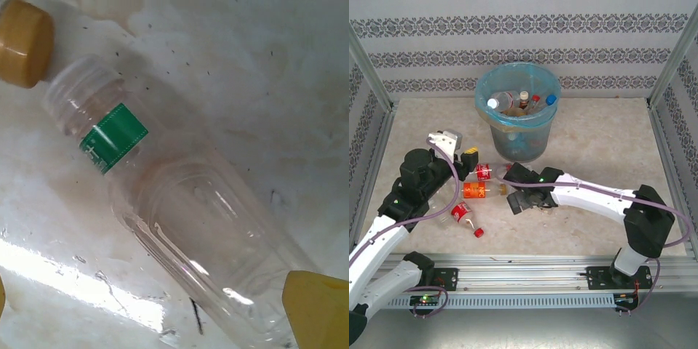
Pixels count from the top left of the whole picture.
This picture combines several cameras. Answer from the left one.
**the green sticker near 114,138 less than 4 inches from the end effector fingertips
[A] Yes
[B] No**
A

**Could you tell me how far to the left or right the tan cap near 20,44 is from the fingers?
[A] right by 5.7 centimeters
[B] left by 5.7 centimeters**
B

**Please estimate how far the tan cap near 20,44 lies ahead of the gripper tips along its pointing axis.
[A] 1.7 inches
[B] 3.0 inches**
B

